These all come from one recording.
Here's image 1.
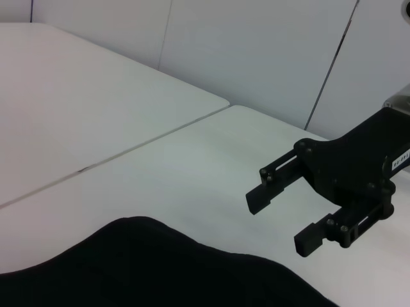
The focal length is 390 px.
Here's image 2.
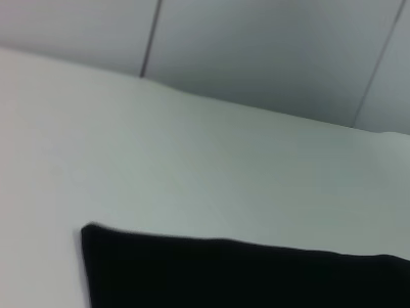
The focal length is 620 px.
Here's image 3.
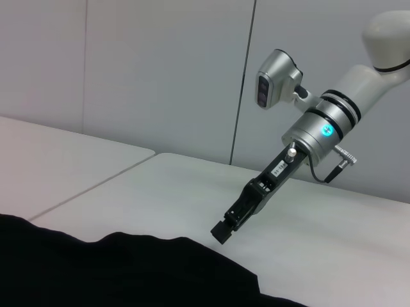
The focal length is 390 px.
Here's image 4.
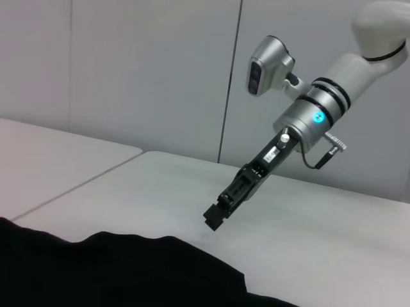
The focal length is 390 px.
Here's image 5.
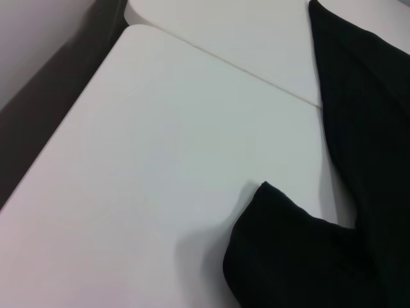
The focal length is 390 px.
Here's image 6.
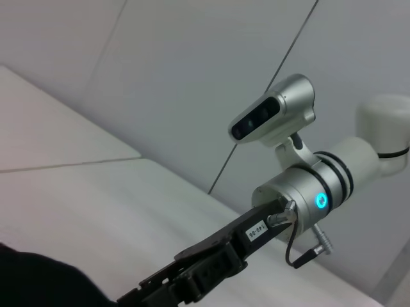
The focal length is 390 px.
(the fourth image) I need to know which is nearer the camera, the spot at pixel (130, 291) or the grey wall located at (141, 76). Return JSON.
{"answer": "spot at pixel (130, 291)"}
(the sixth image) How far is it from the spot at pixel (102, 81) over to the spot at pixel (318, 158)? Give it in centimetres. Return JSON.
{"answer_cm": 63.4}
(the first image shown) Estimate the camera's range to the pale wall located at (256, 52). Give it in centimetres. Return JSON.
{"answer_cm": 83.8}
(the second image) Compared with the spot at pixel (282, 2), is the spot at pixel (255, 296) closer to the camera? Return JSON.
{"answer": true}
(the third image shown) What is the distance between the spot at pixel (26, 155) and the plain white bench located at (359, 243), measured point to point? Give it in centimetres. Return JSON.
{"answer_cm": 60.5}
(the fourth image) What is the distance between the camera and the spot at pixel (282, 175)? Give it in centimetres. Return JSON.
{"answer_cm": 84.5}
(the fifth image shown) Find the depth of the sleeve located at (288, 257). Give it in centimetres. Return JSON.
{"answer_cm": 25.7}
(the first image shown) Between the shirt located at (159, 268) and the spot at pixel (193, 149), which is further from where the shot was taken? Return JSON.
{"answer": "spot at pixel (193, 149)"}
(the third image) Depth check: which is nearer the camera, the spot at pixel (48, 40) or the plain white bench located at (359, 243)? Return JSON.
{"answer": "plain white bench located at (359, 243)"}
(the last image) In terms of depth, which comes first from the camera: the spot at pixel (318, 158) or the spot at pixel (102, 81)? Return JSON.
{"answer": "spot at pixel (318, 158)"}
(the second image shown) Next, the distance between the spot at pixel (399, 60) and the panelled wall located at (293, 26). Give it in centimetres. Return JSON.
{"answer_cm": 20.3}
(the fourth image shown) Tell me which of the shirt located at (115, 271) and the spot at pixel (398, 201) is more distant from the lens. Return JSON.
{"answer": "spot at pixel (398, 201)"}
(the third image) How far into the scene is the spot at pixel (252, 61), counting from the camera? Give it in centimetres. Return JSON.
{"answer_cm": 82.6}
